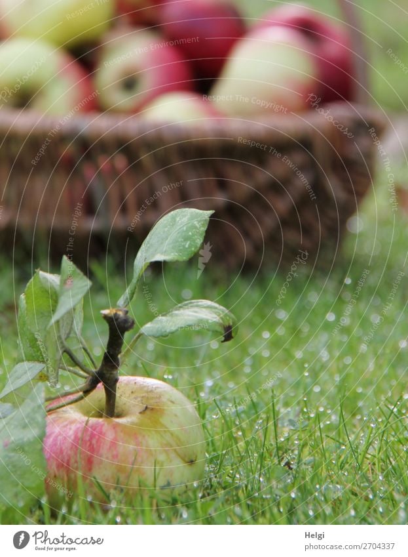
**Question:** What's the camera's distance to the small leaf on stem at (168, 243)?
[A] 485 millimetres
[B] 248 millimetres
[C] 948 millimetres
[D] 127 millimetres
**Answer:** A

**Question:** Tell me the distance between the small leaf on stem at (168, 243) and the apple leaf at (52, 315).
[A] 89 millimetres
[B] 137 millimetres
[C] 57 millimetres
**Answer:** C

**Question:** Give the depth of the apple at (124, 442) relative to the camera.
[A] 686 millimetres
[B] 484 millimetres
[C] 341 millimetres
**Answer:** B

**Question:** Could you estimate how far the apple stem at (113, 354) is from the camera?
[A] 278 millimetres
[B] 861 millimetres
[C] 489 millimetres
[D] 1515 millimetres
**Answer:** C

